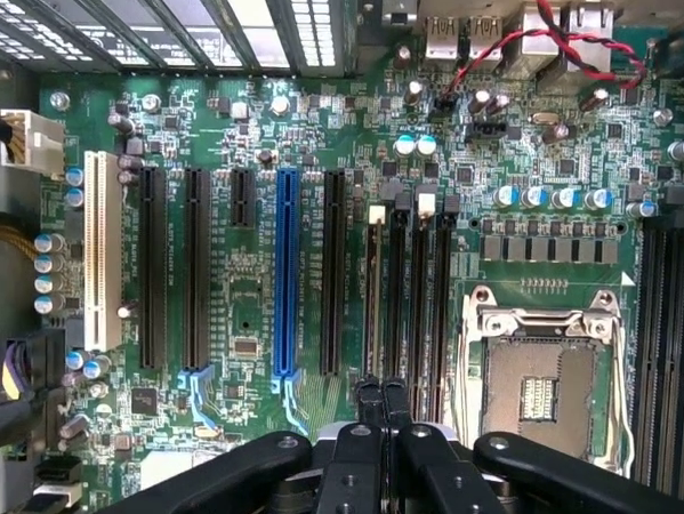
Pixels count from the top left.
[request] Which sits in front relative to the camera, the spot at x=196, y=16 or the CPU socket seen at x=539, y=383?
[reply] spot at x=196, y=16
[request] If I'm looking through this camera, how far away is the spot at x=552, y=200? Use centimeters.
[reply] 20.0
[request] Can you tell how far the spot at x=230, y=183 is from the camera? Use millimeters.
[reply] 204
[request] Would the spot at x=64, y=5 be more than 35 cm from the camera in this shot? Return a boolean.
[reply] false
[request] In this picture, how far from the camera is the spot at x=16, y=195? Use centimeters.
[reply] 19.9
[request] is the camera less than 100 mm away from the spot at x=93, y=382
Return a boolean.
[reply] false
